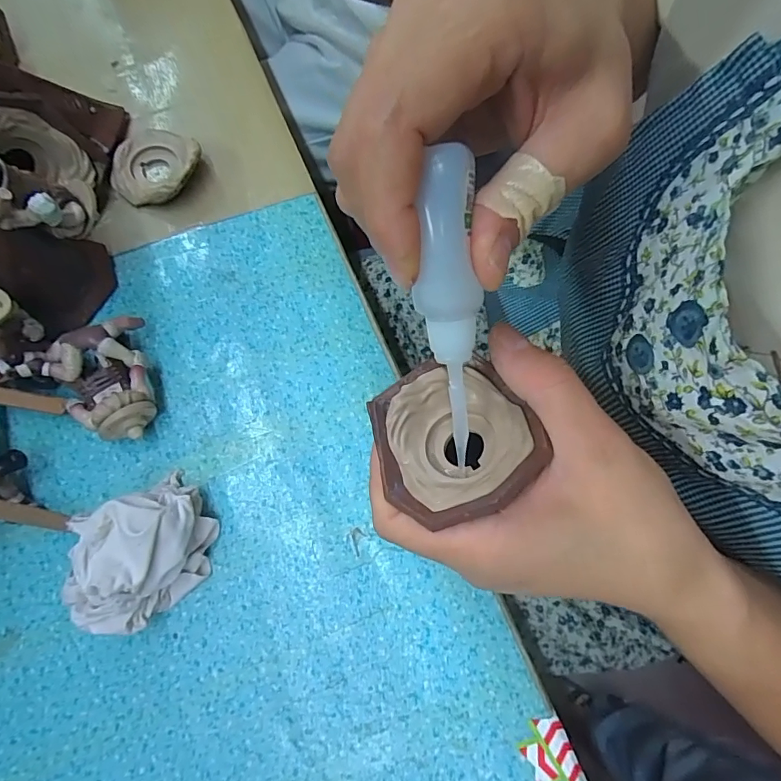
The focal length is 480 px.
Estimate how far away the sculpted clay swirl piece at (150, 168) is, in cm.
27.8
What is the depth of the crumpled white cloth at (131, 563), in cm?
21.3
